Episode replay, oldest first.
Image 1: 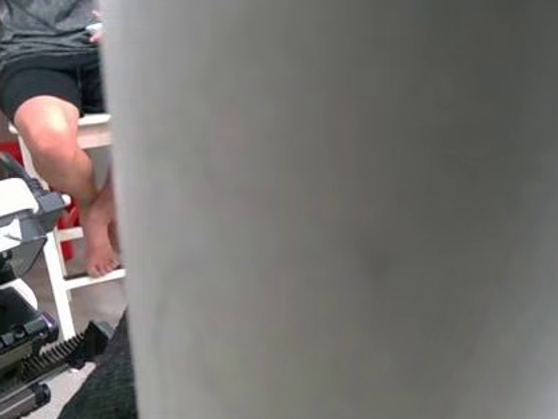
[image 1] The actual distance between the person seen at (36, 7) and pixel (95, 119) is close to twenty-eight centimetres.
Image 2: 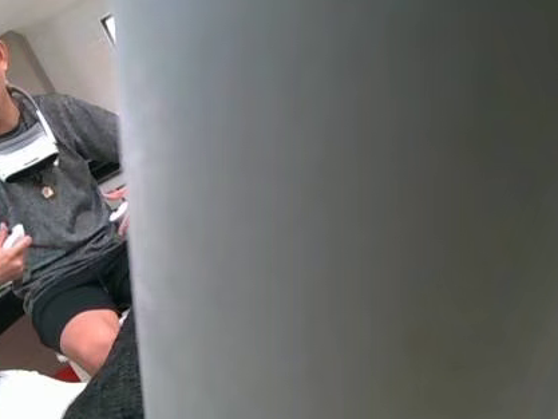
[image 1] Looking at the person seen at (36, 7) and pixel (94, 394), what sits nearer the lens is pixel (94, 394).
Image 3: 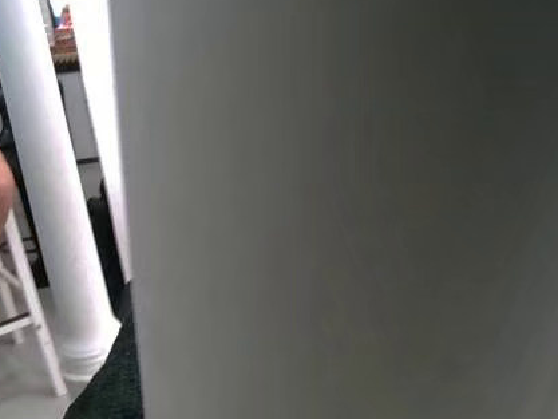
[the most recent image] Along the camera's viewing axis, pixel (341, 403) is six centimetres out.
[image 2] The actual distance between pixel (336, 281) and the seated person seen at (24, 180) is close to one hundred twenty-nine centimetres.
